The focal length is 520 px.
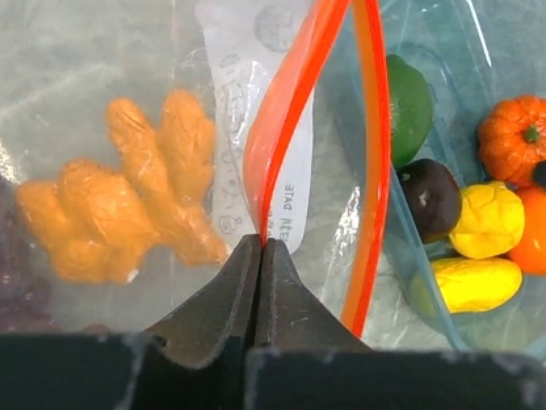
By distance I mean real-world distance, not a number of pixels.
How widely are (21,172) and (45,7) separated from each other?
10.4cm

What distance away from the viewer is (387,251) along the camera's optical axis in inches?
16.85

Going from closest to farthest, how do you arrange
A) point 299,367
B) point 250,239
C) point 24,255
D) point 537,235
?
1. point 299,367
2. point 250,239
3. point 24,255
4. point 537,235

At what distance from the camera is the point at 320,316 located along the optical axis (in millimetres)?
90

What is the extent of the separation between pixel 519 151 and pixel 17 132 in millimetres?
388

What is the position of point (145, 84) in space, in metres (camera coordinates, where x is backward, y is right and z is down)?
(-0.344, -0.086, -0.081)

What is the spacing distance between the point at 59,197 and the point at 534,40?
455 mm

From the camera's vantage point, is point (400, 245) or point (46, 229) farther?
point (400, 245)

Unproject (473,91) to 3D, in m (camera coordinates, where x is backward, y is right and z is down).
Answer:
(-0.486, 0.193, -0.109)

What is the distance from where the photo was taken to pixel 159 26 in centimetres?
35.0

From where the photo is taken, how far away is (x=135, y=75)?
341 mm

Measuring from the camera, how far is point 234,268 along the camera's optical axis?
0.116 m

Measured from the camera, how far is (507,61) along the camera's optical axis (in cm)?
51.0

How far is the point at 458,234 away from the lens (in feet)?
1.385

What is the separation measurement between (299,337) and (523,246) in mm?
421

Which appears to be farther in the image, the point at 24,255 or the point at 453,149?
the point at 453,149

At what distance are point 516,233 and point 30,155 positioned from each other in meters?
0.362

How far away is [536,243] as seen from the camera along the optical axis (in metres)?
0.441

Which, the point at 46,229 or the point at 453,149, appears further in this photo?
the point at 453,149

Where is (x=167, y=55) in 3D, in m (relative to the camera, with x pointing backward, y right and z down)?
(-0.352, -0.072, -0.102)

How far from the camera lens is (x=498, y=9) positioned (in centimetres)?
50.7

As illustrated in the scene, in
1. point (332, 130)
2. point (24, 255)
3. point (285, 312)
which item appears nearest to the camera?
point (285, 312)

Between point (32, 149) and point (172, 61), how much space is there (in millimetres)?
109
